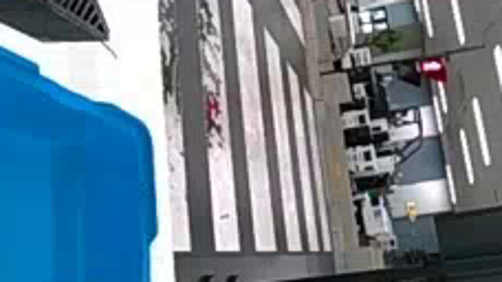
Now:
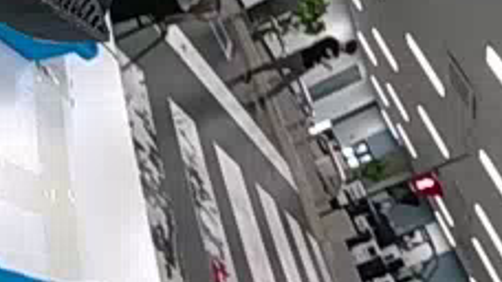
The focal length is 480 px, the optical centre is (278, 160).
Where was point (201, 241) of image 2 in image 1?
[200, 75]
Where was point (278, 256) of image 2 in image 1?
[271, 105]
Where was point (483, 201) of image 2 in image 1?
[482, 96]
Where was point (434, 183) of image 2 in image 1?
[441, 68]
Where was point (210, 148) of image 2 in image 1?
out of view
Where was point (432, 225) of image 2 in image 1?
[426, 108]
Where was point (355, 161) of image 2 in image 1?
[369, 27]
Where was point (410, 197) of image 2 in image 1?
[413, 76]
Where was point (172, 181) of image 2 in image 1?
[181, 8]
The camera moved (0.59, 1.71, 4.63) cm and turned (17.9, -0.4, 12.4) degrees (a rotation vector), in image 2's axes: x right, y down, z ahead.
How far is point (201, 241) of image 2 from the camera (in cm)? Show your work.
Same point in image 1: (200, 75)
Lens distortion: small
With the camera's turn undone = (200, 75) rotated by (-17.9, 0.4, -12.4) degrees = (203, 244)
Disparity in y = 244 - 241 = 3 px, too small to triangulate
Estimated depth: about 288.8 cm
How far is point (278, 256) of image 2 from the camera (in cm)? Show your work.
Same point in image 1: (271, 105)
Lens distortion: small
With the camera's turn undone = (271, 105) rotated by (-17.9, 0.4, -12.4) degrees = (279, 258)
Disparity in y = 258 - 256 = 2 px, too small to triangulate
Estimated depth: about 449.4 cm
